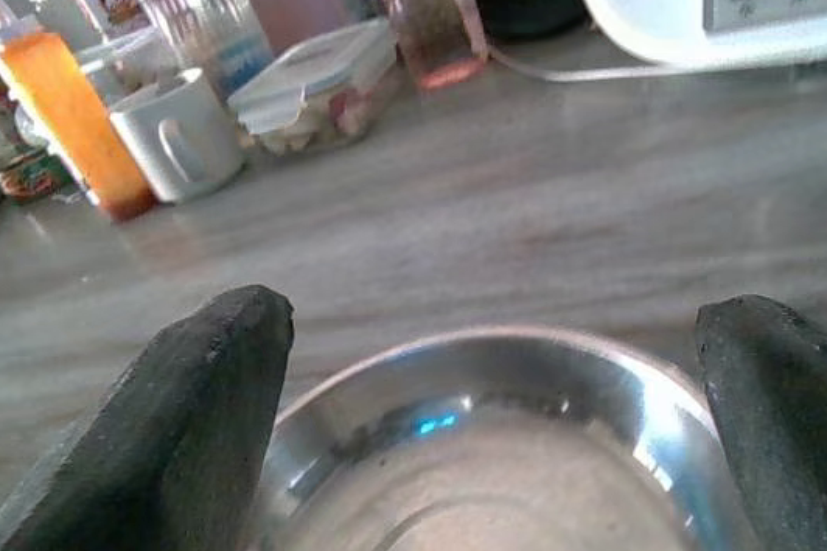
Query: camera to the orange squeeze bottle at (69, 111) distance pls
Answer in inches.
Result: Depth: 19.6 in.
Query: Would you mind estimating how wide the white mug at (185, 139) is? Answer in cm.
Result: Around 8.2 cm, I'd say.
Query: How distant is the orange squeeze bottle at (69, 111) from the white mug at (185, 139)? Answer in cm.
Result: Just about 9.7 cm.
